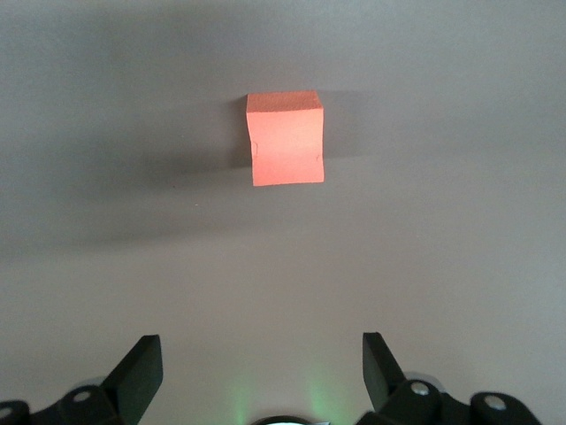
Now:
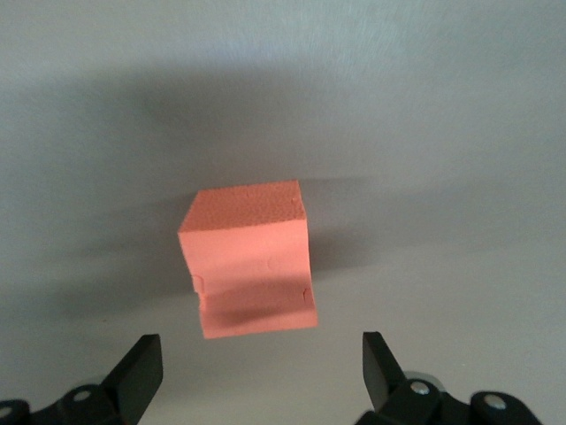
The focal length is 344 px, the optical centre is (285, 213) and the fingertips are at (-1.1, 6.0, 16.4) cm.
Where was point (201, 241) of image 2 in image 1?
[259, 119]
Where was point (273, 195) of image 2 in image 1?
[300, 97]
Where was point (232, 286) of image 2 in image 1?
[274, 150]
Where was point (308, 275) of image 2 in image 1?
[320, 146]
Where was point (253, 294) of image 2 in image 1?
[286, 157]
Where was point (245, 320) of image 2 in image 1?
[279, 175]
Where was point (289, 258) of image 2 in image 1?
[310, 133]
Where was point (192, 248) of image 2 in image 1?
[253, 123]
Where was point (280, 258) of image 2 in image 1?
[305, 134]
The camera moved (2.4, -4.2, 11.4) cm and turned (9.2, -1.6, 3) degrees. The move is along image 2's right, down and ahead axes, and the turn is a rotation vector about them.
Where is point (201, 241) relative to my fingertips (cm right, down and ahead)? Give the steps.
Same point in image 1: (259, 119)
Lens distortion: small
Without the rotation = (259, 119) rotated by (-9.2, 1.6, -3) degrees = (266, 178)
Shift in x = 266 - 201 = 65 px
Pixels from centre = 266 - 285 = -19 px
Depth = (focal length * move right - pixels from centre * move ahead) / shift = (344 * 2.4 - (-19) * 11.4) / 65 = (825.6 - (-216.6)) / 65 = 1042.2 / 65 = 16.0 cm
Right of the camera = (x - centre x) * depth / focal length = (201 - 285) * 16.0 / 344 = -3.9 cm
Down from the camera = (y - centre y) * depth / focal length = (241 - 213) * 16.0 / 344 = 1.3 cm
From the fingertips = (right, down, depth) - fingertips = (-3.9, 1.3, 16.0) - (-1.1, 6.0, 16.4) = (-2.8, -4.7, -0.4) cm
Would closing now pinch that exact spot? no
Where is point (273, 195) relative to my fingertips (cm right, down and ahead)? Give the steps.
Same point in image 1: (300, 97)
Lens distortion: small
Without the rotation = (300, 97) rotated by (-9.2, 1.6, -3) degrees = (304, 155)
Shift in y = 155 - 195 = -40 px
Pixels from centre = 155 - 213 = -58 px
Depth = (focal length * move down - pixels from centre * move ahead) / shift = (344 * (-4.2) - (-58) * 11.4) / (-40) = (-1444.8 - (-661.2)) / (-40) = -783.6 / (-40) = 19.6 cm
Right of the camera = (x - centre x) * depth / focal length = (273 - 285) * 19.6 / 344 = -0.7 cm
Down from the camera = (y - centre y) * depth / focal length = (195 - 213) * 19.6 / 344 = -1.0 cm
From the fingertips = (right, down, depth) - fingertips = (-0.7, -1.0, 19.6) - (-1.1, 6.0, 16.4) = (0.4, -7.0, 3.2) cm
Would closing now pinch that exact spot? no
